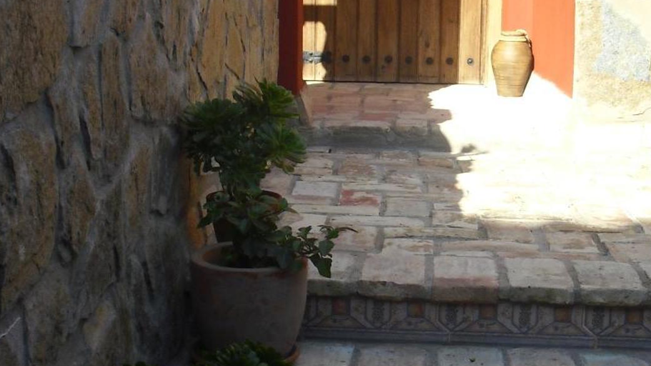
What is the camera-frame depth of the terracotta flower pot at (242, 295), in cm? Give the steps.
Opposite edges: (191, 299), (307, 299)
Actual span parallel to the image plane ≈ 24.4 cm
Span in the image = 307 - 191 = 116 px
Focal length ≈ 1230 px
Distance from the camera = focal length × actual span / span in the image = 1230 × 24.4 / 116 = 258.7 cm
